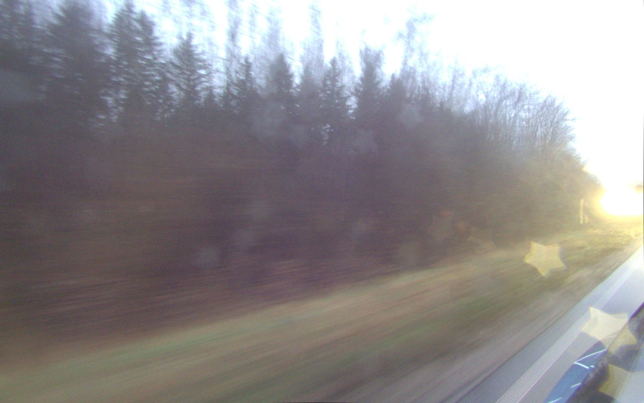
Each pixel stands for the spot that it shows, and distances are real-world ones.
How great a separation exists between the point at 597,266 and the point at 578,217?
17.0m

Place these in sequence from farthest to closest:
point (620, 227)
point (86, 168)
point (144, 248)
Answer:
point (620, 227)
point (144, 248)
point (86, 168)

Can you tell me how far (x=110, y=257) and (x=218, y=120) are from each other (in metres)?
3.75

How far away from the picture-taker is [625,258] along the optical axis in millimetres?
8551

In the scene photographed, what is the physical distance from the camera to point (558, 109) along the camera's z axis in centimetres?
5187

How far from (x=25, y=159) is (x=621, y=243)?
16.7 m

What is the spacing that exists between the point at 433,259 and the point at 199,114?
9173mm

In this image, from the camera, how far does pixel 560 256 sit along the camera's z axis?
8.12m

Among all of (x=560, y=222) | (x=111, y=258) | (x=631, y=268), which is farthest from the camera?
(x=560, y=222)

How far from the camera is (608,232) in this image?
14.6m

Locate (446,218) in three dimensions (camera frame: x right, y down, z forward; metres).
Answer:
(4.99, 0.78, 12.86)

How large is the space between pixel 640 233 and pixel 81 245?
20.7 meters

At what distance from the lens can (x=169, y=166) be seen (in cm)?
678

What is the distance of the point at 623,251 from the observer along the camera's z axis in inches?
392

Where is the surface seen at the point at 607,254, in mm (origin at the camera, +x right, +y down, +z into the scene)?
(8127, 1519, 9346)

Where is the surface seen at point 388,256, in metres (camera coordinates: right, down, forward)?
(2.42, 1.92, 11.43)

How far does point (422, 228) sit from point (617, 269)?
5.70m

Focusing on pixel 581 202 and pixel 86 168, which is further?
pixel 581 202

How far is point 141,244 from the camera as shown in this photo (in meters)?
6.34

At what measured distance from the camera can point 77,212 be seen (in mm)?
6225

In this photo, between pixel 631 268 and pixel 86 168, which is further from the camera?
pixel 631 268

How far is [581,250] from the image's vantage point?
9.29 meters

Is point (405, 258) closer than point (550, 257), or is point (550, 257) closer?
point (550, 257)
